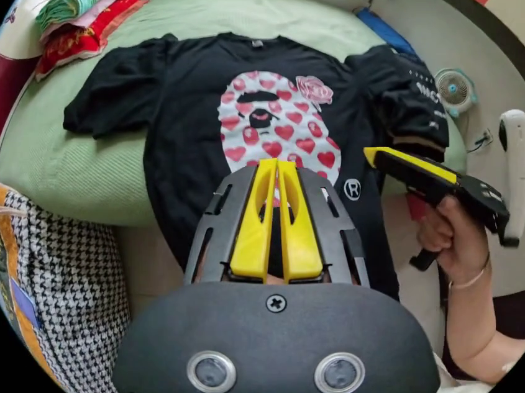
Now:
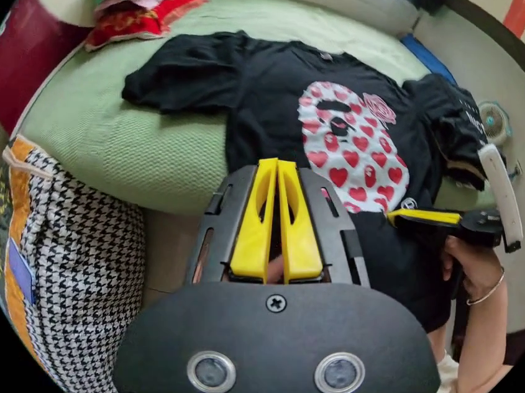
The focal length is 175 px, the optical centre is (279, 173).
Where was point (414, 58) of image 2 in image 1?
[370, 31]
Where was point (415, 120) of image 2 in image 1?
[357, 95]
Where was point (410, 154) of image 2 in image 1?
[347, 134]
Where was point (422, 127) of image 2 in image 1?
[364, 103]
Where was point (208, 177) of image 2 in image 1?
[137, 191]
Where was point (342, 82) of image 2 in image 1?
[272, 68]
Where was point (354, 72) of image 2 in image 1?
[288, 56]
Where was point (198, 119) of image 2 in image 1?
[125, 137]
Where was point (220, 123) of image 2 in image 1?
[143, 138]
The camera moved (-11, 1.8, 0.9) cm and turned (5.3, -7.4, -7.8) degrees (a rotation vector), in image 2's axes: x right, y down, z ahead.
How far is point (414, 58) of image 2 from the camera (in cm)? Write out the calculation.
Same point in image 1: (370, 31)
Lens distortion: too large to triangulate
Depth by eye ~ 97.8 cm
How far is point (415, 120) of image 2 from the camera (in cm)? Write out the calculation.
Same point in image 1: (357, 95)
Lens distortion: too large to triangulate
Depth by eye ~ 42.7 cm
